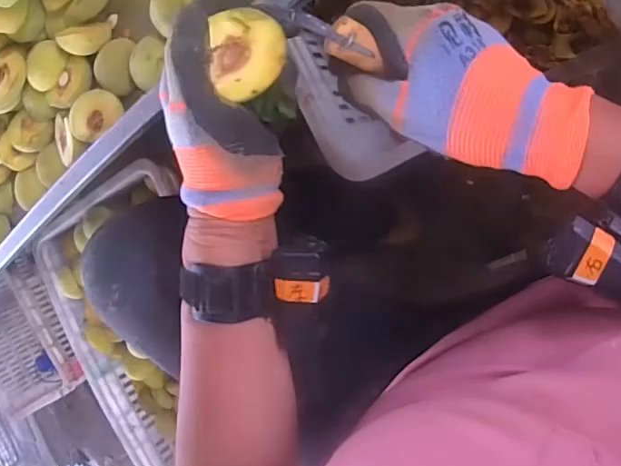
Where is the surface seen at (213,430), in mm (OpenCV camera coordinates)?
(-65, 128, 346)

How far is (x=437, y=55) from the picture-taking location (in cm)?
26.3

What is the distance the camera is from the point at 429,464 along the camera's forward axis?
0.217 m

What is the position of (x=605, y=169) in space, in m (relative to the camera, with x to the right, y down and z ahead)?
(0.142, -0.032, 0.244)

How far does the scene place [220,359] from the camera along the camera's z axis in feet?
1.145

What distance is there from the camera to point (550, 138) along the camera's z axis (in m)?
0.253

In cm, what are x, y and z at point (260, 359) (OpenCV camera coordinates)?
(-3.3, 8.2, 35.7)

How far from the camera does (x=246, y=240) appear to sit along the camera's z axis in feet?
1.110

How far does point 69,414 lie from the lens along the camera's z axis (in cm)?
157.0

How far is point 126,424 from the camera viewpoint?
92.1 centimetres

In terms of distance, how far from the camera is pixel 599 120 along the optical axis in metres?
0.248

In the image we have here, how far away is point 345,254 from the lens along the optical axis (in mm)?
871
